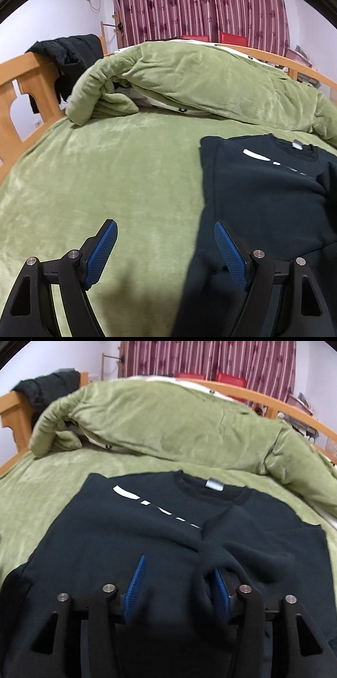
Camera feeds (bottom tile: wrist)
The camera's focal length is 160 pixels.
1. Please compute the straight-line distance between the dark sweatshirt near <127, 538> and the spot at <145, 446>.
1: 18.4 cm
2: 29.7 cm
2
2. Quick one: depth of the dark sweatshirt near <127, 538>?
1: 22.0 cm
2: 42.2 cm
1
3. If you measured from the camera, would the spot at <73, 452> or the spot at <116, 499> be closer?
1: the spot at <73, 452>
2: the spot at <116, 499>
2
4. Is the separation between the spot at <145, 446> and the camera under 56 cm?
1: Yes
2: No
1
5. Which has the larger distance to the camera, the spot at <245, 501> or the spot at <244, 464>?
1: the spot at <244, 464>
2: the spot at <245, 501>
1
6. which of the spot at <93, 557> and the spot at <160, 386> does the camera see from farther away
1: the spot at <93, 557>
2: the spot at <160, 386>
2
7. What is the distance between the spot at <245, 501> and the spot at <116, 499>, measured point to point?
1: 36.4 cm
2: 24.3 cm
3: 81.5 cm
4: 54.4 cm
2
